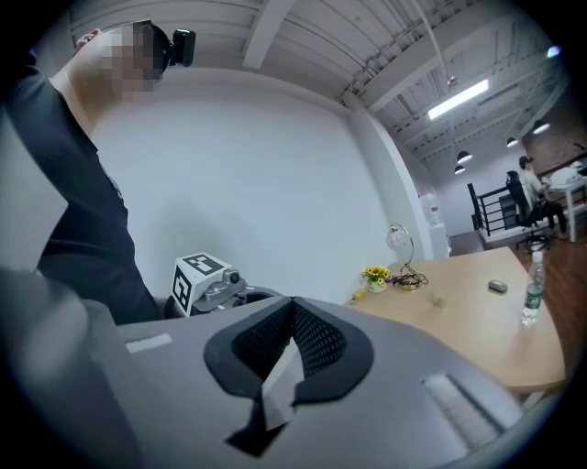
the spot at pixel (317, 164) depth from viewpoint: 0.99m
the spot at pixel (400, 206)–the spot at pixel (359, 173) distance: 0.58m
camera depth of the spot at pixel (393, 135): 2.43m
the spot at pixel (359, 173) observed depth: 1.24m
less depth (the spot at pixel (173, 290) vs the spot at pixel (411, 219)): The spot at pixel (173, 290)
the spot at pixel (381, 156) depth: 1.29m
